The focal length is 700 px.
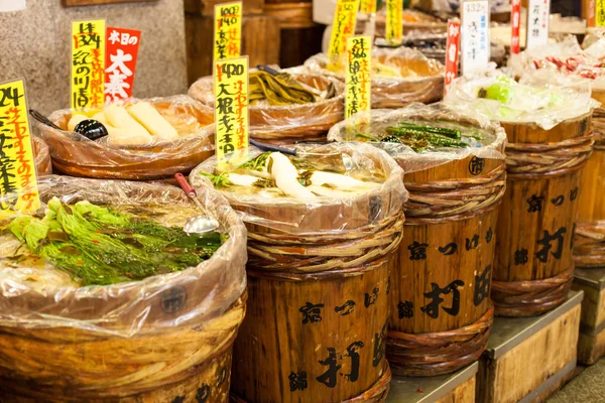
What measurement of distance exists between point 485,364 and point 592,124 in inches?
54.7

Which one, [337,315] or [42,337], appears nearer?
[42,337]

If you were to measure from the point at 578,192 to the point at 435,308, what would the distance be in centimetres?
112

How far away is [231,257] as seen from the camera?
72.1 inches

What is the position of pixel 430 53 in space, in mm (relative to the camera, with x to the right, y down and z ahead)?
(880, -1019, 4820)

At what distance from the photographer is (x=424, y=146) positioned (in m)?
2.84

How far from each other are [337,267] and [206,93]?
1.64 meters

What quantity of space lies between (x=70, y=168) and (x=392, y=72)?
2258mm

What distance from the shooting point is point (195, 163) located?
2846 millimetres

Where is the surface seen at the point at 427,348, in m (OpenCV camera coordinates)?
(0.52, 0.61, 2.90)

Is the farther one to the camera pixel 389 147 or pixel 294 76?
pixel 294 76

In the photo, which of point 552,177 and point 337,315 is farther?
point 552,177

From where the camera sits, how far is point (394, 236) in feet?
7.64

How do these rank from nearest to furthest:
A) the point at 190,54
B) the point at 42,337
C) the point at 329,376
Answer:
1. the point at 42,337
2. the point at 329,376
3. the point at 190,54

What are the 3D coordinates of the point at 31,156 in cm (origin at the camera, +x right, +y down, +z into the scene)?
(-87, -14, 226)

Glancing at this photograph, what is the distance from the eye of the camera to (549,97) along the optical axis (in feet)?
11.2

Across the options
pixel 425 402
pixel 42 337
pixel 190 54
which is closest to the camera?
pixel 42 337

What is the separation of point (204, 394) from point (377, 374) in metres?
0.86

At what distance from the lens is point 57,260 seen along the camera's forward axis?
1.85 meters

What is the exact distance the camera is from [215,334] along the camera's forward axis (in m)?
1.79

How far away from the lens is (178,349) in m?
1.72

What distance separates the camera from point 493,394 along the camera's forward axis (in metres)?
3.32

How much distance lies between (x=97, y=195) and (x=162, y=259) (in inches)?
25.3
